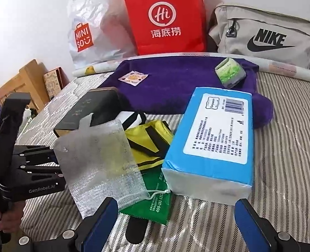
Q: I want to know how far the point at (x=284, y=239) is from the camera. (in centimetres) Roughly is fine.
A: 5 centimetres.
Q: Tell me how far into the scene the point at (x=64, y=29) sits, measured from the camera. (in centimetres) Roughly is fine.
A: 67 centimetres.
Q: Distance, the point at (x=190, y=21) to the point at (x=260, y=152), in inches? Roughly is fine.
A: It's about 17 inches.
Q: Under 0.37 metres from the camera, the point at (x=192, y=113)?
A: Yes.
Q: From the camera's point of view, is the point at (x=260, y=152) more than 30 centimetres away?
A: No.
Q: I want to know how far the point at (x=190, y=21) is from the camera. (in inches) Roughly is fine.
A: Approximately 17 inches.
